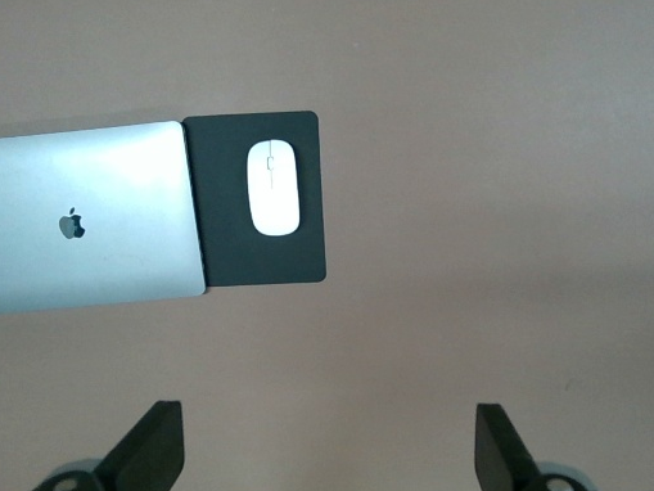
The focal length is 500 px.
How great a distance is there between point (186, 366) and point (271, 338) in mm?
117

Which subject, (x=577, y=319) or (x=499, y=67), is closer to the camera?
(x=499, y=67)

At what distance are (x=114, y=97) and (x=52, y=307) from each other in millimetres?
274

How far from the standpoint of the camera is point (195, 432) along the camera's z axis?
66.9 centimetres

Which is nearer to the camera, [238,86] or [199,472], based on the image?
[238,86]

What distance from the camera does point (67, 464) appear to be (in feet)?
2.25

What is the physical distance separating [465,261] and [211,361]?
0.35m

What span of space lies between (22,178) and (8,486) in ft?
1.36

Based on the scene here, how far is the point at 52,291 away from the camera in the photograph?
2.098 ft

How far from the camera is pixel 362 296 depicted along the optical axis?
62.8cm

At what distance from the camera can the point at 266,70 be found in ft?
1.93

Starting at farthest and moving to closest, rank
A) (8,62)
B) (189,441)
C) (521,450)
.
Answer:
(189,441), (8,62), (521,450)

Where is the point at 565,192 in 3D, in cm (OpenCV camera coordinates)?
(29.5, -6.6, 59.4)

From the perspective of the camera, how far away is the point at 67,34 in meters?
0.59

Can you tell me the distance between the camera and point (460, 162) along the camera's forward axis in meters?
0.59

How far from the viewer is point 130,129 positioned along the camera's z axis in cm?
59.8

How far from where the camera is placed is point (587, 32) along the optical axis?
563mm

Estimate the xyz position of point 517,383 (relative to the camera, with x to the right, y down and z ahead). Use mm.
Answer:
(249, 181, 636)

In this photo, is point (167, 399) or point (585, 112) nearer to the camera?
point (585, 112)

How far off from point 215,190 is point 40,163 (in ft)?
0.68

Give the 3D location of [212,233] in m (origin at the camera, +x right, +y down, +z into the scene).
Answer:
(-0.140, -0.015, 0.623)

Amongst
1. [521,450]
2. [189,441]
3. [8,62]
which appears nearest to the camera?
[521,450]

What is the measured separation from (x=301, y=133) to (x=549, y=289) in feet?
1.20
